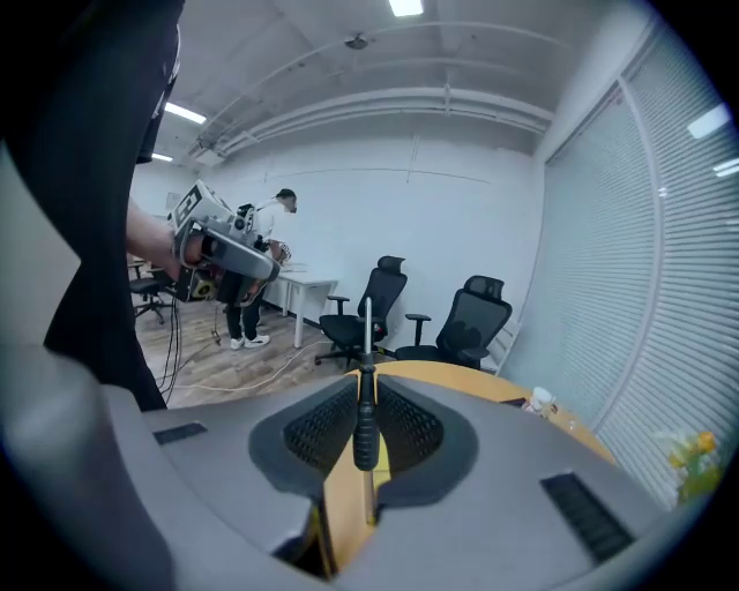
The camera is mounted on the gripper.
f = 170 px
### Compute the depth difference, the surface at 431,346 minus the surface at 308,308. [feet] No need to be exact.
-3

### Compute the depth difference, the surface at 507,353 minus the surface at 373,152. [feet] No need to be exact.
-2

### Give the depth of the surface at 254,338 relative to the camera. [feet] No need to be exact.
5

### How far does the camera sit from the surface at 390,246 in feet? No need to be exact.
6

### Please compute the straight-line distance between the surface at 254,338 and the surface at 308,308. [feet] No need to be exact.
3

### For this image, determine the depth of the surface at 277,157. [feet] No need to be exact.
8

